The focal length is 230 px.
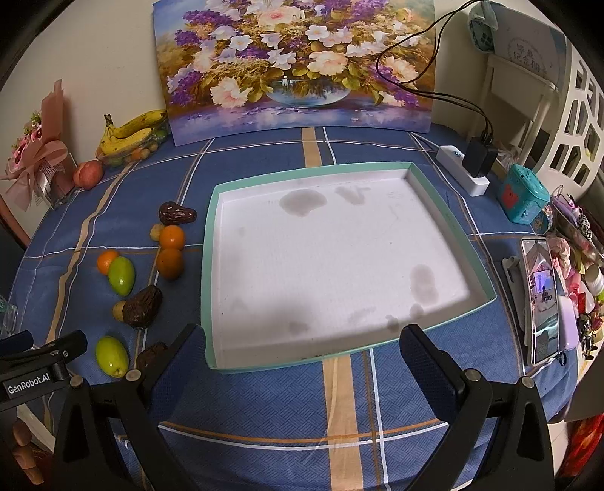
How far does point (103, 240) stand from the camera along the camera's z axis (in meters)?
0.277

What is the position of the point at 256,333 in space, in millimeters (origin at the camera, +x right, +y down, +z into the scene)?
(-40, 68, 201)

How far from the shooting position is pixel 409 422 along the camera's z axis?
0.480ft

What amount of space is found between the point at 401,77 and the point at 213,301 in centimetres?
51.2

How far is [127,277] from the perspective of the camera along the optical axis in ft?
0.717

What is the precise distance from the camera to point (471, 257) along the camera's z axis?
0.689 ft

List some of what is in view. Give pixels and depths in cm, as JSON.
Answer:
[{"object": "flower painting", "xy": [298, 64], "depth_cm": 32.1}, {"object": "power strip", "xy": [463, 174], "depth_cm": 30.3}]

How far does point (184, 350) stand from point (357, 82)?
0.489 meters

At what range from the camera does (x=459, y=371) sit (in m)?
0.061

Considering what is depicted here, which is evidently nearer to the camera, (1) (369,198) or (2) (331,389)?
(2) (331,389)

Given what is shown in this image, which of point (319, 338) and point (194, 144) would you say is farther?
point (194, 144)

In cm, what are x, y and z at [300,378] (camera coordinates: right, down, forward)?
(0.0, 10.2, 17.9)

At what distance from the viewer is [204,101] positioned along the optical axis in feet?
1.175

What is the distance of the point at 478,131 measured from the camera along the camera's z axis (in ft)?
1.363

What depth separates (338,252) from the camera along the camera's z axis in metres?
0.244

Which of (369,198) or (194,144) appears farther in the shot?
(194,144)

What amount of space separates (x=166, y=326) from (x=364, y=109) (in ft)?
1.618

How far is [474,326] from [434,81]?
47.6cm
